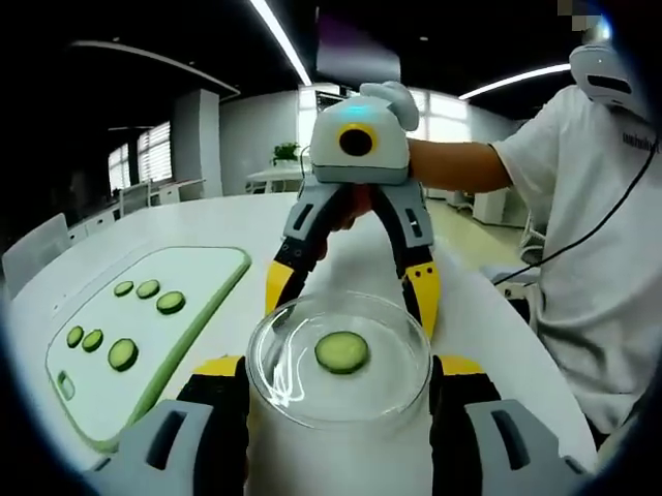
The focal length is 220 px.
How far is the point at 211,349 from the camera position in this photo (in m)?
0.124

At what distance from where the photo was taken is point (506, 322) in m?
0.138

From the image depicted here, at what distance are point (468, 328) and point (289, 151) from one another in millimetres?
2801

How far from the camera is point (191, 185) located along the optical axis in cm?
325.2

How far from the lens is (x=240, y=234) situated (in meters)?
0.343

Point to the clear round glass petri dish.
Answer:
(339, 359)

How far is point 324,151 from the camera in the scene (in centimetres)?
14.7

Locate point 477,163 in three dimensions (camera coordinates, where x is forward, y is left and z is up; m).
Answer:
(0.229, -0.185, 0.116)

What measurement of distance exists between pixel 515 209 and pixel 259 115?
531.8 cm

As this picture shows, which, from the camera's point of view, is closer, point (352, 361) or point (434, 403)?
point (434, 403)

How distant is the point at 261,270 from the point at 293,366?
140 mm

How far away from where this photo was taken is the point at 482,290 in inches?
7.28

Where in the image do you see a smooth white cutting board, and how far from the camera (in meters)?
[202, 279], 0.198 meters

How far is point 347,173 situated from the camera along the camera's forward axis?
0.163 metres

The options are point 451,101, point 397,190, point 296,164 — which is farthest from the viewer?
point 451,101

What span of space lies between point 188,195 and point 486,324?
14.583 feet

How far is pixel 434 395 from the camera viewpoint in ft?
0.249

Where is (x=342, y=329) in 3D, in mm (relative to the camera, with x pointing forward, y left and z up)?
(141, -3, -52)

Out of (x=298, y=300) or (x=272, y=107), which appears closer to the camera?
(x=298, y=300)
